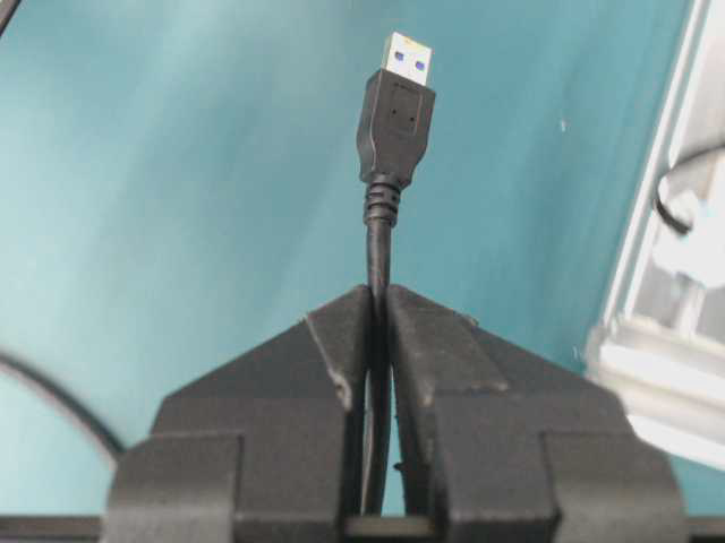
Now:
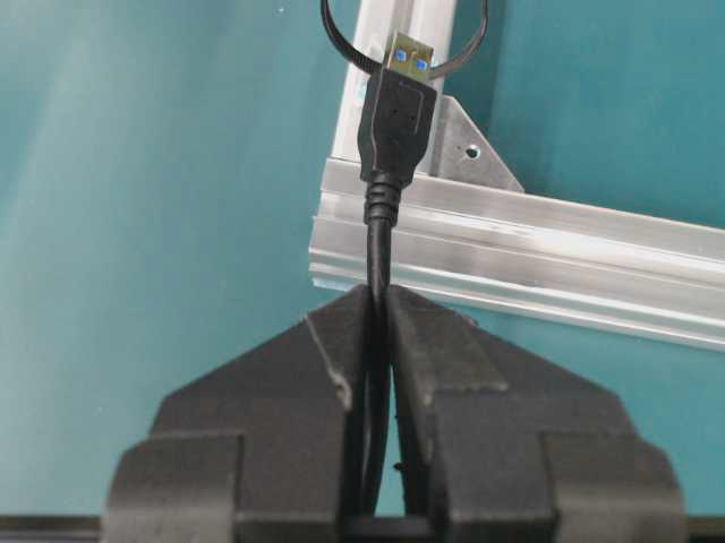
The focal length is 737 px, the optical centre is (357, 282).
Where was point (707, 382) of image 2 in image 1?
out of view
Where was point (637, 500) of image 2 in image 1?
on the gripper
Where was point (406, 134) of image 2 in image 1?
moved
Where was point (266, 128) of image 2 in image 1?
[536, 255]
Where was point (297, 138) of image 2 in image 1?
[567, 270]
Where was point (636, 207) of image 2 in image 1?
out of view
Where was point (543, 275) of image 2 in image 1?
out of view
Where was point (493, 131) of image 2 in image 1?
out of view
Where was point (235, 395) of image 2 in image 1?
on the gripper
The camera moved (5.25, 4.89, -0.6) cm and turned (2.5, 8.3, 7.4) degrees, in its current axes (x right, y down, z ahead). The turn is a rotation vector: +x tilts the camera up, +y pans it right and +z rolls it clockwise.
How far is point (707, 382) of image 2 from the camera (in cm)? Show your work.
In image 1: out of view, so can't triangulate
Depth by eye ~ 23.2 cm
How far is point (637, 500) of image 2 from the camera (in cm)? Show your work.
In image 1: it moves with the camera, so can't triangulate
Depth by eye ~ 7.7 cm
